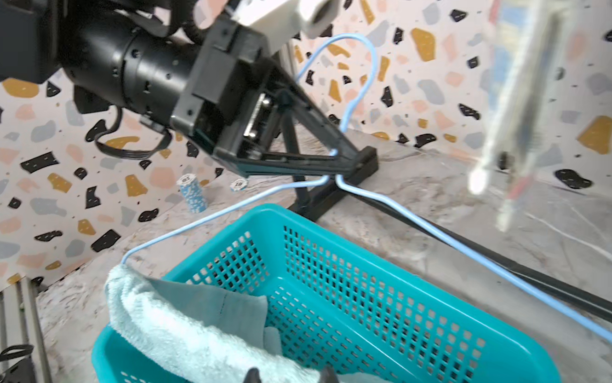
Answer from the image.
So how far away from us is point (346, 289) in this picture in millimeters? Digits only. 367
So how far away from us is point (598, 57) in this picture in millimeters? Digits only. 440
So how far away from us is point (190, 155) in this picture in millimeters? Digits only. 743
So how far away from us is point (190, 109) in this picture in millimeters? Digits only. 158
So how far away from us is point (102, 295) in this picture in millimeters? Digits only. 502
